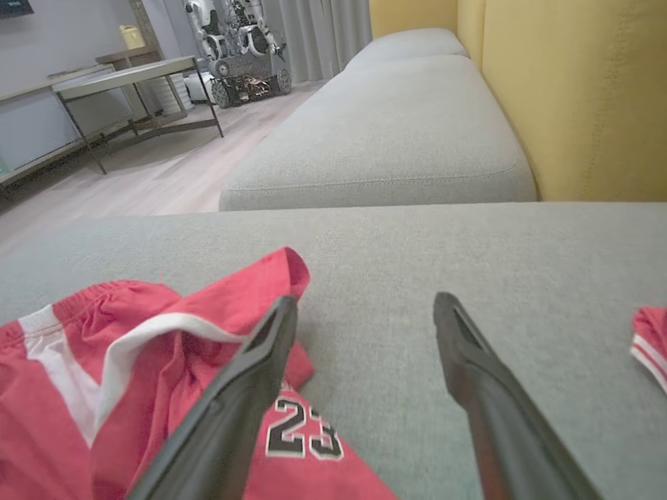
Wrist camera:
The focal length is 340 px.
What distance separates the surface at (4, 444) from the camera? Report lengths in centimeters.

17.3 cm

What's the depth to the surface at (436, 145)? Report lengths in centimeters.

57.3 cm

Guess how far the surface at (274, 221) is from the lens. Report lengths in centimeters.

41.2 cm

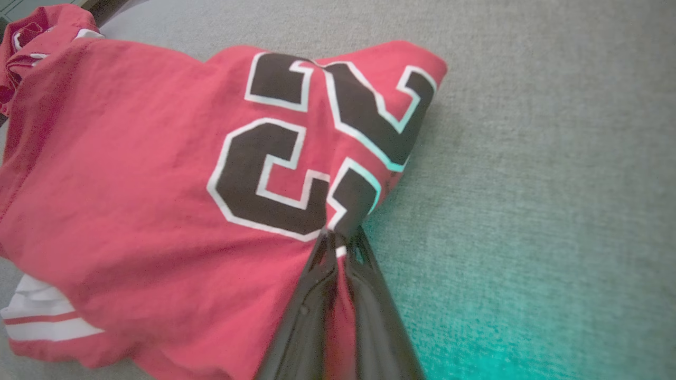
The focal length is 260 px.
What distance separates the surface at (592, 357) from the camera? Report lengths in centimeters.

7.4 cm

What's the depth to the surface at (131, 349)? Report lengths in centimeters.

10.9 cm

Guess how far the surface at (277, 15) is from the lens. Report lengths in centimeters.

19.9 cm

